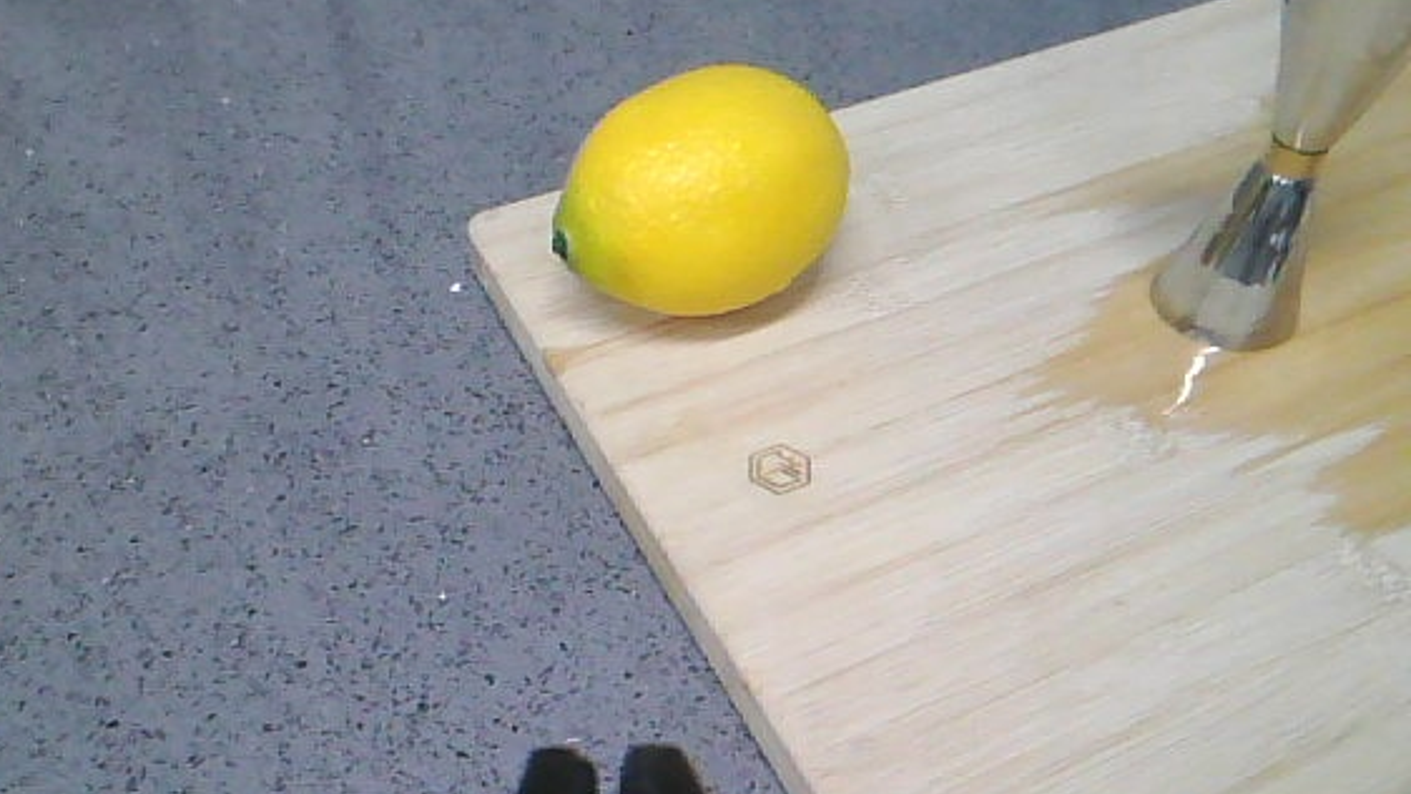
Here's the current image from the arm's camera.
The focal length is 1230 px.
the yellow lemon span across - 73 mm
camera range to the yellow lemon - 318 mm
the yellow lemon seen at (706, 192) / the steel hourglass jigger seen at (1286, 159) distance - 153 mm
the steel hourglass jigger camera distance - 328 mm
